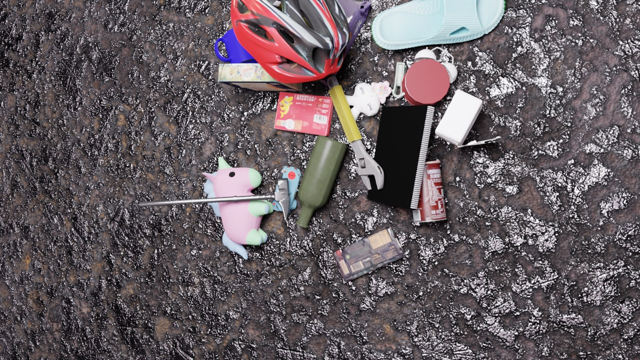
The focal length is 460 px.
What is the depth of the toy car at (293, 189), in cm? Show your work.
Endpoints: (287, 166), (279, 211)
Actual size ~ 10.6 cm
Apparent size = sqrt((287 - 279)**2 + (211 - 166)**2) = 46 px
Depth = focal length * actual size / apparent size = 460 * 10.6 / 46 = 106.0 cm
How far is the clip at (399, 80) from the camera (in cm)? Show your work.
Endpoints: (399, 62), (398, 98)
Actual size ~ 8.0 cm
Apparent size = sqrt((399 - 398)**2 + (98 - 62)**2) = 36 px
Depth = focal length * actual size / apparent size = 460 * 8.0 / 36 = 102.2 cm
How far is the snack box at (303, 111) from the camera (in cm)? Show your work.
Endpoints: (276, 109), (331, 117)
Actual size ~ 13.0 cm
Apparent size = sqrt((331 - 276)**2 + (117 - 109)**2) = 56 px
Depth = focal length * actual size / apparent size = 460 * 13.0 / 56 = 106.8 cm
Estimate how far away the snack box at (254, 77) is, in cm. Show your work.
Endpoints: (217, 81), (301, 83)
Actual size ~ 19.0 cm
Apparent size = sqrt((301 - 217)**2 + (83 - 81)**2) = 84 px
Depth = focal length * actual size / apparent size = 460 * 19.0 / 84 = 104.0 cm
